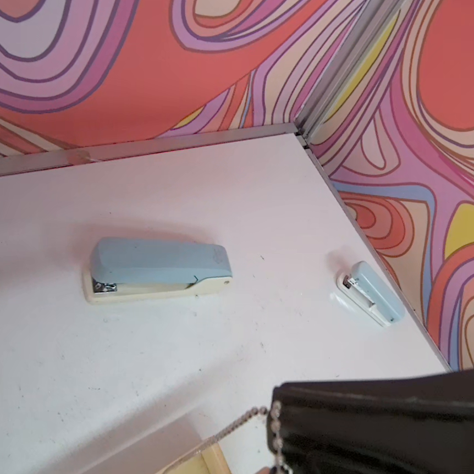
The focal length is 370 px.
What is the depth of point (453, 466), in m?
0.069
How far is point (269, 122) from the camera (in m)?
0.660
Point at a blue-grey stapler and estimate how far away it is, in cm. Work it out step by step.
Position in the image: (136, 267)
Opposite edges: (84, 272), (227, 259)
Size in pixels = sqrt((227 - 84)^2 + (272 - 259)^2) = 144 px
Real size ≈ 14.2 cm
Depth = focal length * real size / size in pixels = 370 * 14.2 / 144 = 36.5 cm
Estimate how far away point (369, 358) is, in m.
0.524
